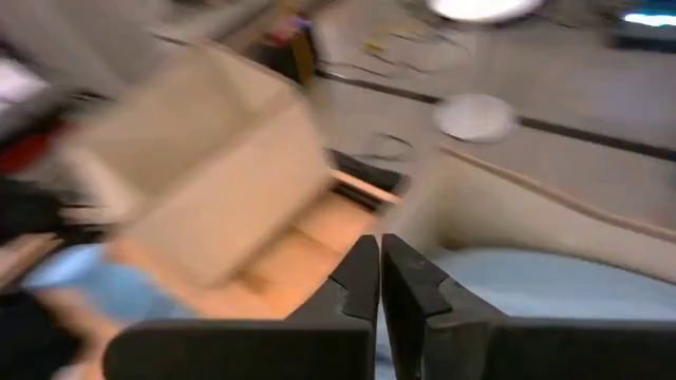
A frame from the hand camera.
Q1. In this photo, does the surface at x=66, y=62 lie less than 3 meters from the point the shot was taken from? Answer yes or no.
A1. Yes.

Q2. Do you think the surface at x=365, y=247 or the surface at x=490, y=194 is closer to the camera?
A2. The surface at x=365, y=247.

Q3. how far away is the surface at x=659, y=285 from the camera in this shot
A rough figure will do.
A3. 0.28 meters.

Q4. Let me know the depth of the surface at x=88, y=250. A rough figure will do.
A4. 0.34 meters.

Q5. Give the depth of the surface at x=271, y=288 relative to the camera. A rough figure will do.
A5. 0.53 meters.

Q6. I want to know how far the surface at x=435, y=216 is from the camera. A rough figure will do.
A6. 0.39 meters.

